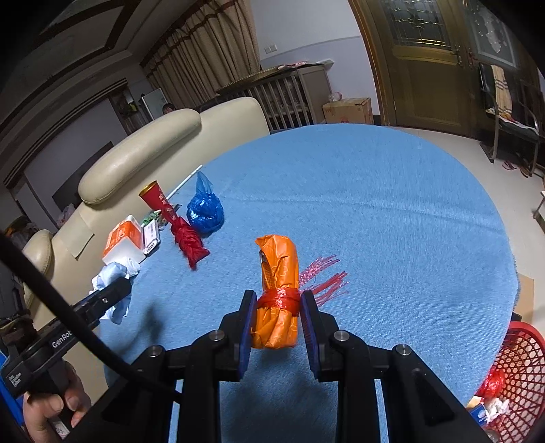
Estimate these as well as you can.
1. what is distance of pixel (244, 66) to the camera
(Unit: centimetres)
Approximately 221.9 centimetres.
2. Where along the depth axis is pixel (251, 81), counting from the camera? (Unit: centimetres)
Approximately 172.7 centimetres.
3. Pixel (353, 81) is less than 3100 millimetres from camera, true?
Yes.
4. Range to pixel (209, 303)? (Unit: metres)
Approximately 0.263 metres.
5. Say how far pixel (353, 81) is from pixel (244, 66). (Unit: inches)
Approximately 61.1 inches.
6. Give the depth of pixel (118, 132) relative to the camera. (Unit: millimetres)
Approximately 2915 millimetres.
